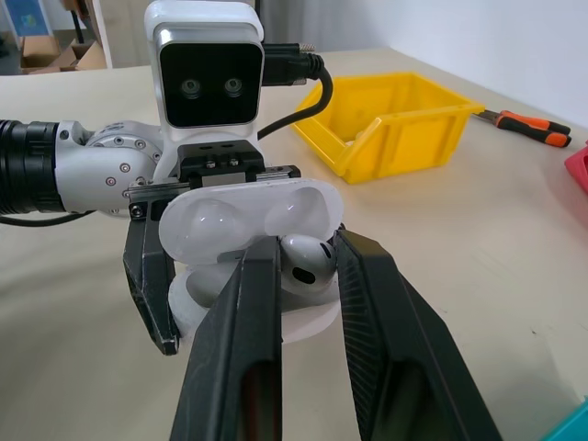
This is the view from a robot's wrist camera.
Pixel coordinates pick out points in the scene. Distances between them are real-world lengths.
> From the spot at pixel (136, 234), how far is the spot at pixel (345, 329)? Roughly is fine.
10 cm.
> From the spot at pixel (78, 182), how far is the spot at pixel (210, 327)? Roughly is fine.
19 cm.
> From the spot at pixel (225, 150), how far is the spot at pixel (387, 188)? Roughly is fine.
26 cm.
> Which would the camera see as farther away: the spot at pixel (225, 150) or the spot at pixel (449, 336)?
The spot at pixel (225, 150).
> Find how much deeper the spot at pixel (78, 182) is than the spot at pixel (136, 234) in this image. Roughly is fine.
7 cm.
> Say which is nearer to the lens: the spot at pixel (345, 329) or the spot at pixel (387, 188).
The spot at pixel (345, 329).
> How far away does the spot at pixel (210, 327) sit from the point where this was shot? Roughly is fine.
7 cm.
